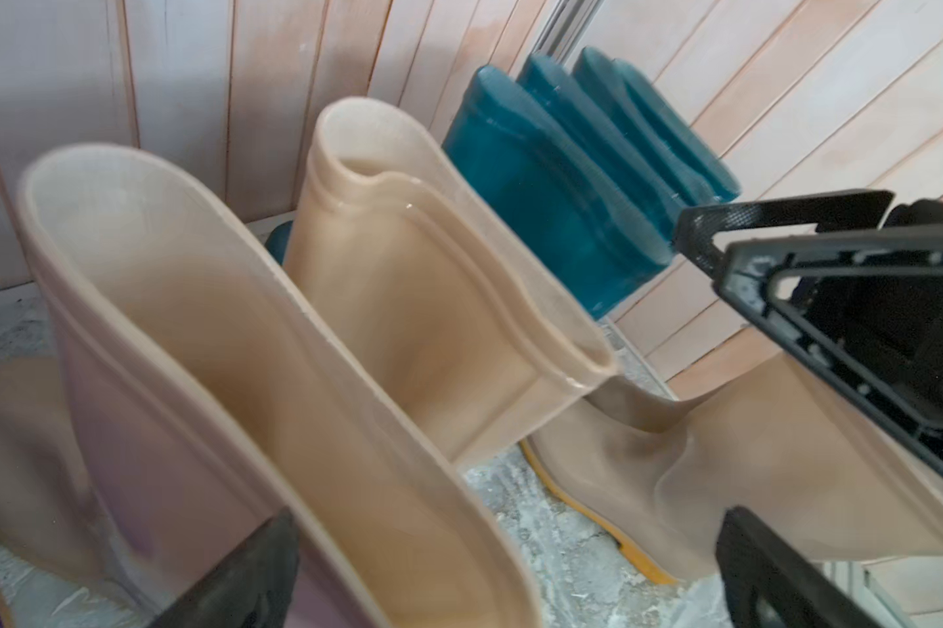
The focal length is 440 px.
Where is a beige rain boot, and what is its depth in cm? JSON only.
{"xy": [438, 298], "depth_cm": 18.4}
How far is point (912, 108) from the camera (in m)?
0.446
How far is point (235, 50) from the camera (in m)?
0.320
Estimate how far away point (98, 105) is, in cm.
28.2
